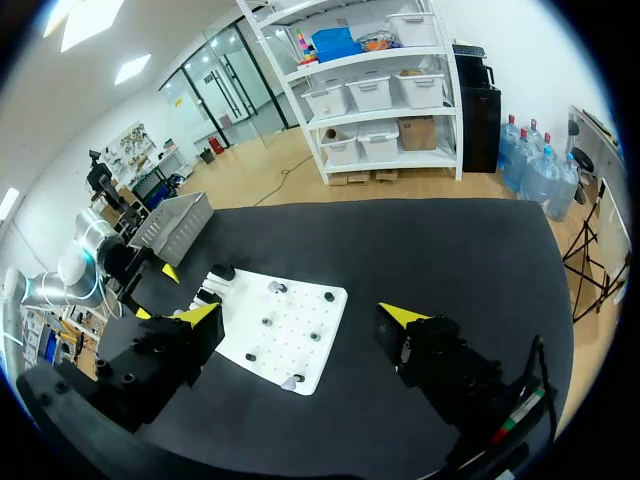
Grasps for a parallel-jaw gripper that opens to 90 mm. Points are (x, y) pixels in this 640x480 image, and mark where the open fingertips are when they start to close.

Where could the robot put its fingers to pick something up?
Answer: [[283, 405], [305, 358]]

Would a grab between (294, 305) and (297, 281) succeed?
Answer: No

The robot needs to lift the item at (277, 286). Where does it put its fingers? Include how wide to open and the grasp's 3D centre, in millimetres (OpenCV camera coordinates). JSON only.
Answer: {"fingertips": [[271, 299], [287, 279]], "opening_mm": 40, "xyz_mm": [-44, 88, 325]}

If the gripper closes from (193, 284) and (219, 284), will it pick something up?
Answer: No

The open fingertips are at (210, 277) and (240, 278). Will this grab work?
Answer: Yes

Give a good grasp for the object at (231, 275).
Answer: [[222, 289], [233, 261]]

